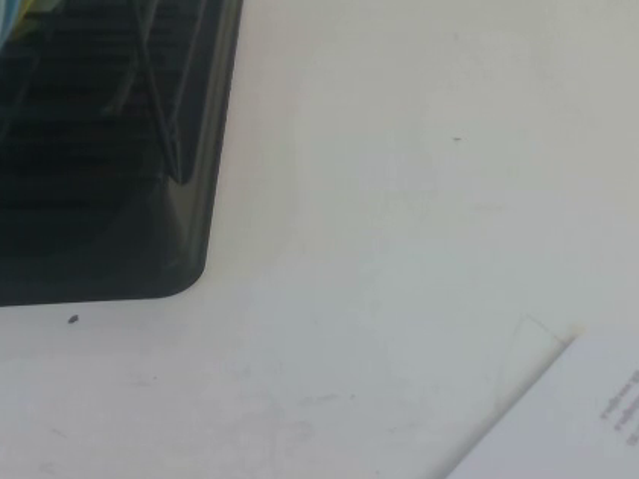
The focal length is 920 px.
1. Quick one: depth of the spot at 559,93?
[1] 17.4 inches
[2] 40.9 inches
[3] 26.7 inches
1
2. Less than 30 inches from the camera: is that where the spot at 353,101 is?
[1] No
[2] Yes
2
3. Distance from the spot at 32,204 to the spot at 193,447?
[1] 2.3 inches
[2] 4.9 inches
2
